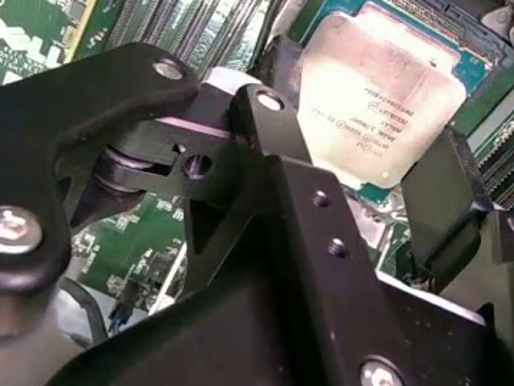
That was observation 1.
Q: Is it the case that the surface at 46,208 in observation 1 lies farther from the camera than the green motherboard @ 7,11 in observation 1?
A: No
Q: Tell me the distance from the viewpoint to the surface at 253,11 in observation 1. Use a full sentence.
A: Relative to the camera, the surface at 253,11 in observation 1 sits at a depth of 16.0cm.
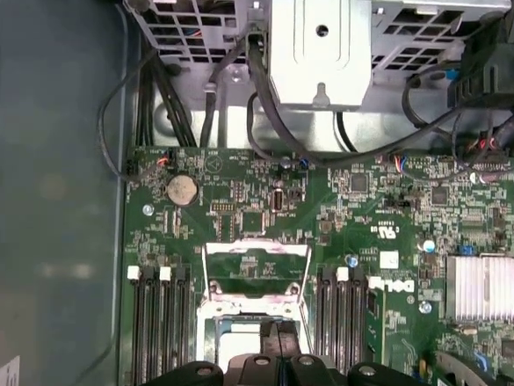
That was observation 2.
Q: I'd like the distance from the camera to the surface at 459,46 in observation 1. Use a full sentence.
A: Seen from the camera, the surface at 459,46 in observation 1 lies at a depth of 15.1cm.
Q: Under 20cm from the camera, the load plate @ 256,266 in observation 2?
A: No
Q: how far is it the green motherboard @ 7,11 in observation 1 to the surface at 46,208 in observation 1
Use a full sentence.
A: Going straight from the green motherboard @ 7,11 in observation 1 to the surface at 46,208 in observation 1 covers 12.6cm.
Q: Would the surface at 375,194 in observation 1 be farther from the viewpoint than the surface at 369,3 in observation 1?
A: Yes
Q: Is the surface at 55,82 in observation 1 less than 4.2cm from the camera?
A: No
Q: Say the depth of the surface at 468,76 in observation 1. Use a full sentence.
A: The depth of the surface at 468,76 in observation 1 is 15.0cm.
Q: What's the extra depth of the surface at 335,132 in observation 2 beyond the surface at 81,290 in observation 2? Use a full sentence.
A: From the viewpoint, the surface at 335,132 in observation 2 is farther than the surface at 81,290 in observation 2 by approximately 7.1cm.
